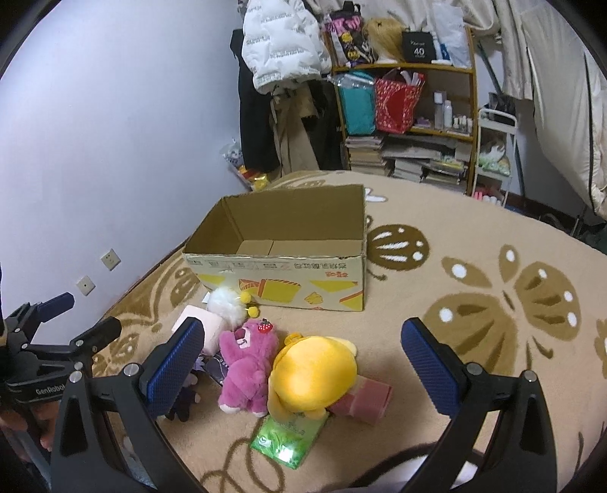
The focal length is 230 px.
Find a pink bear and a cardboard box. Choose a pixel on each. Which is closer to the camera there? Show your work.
Pink bear: pixel (249, 348), depth ≈ 23.7 cm
Cardboard box: pixel (287, 247), depth ≈ 41.8 cm
Depths: 23.7 < 41.8
Answer: pink bear
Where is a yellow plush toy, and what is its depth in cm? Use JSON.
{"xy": [315, 370], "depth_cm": 19.8}
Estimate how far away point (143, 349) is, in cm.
30.3
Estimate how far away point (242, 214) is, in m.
0.41
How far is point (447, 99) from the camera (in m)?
0.82
